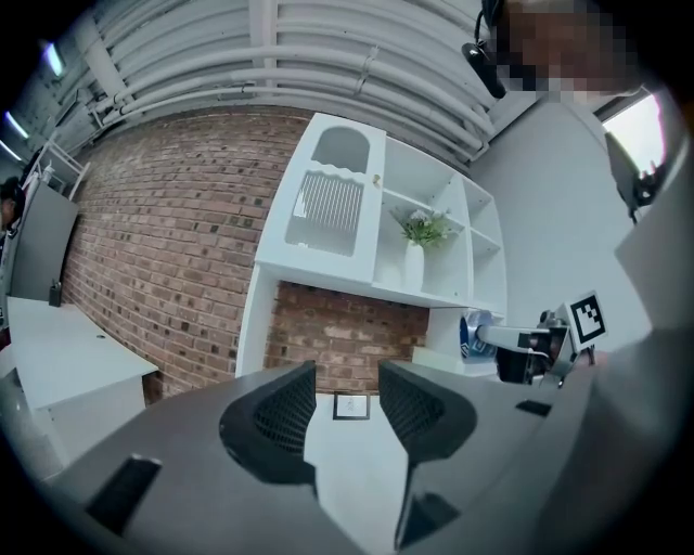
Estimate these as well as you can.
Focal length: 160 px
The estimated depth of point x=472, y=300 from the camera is 0.527 metres.
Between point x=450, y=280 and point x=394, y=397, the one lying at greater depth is point x=450, y=280.
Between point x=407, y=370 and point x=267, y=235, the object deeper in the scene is point x=267, y=235.
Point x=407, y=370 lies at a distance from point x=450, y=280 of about 0.675 metres.
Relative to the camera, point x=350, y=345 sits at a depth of 0.720 metres.
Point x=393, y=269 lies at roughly 0.742 metres from the camera.
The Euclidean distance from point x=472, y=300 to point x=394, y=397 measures 0.619 metres.
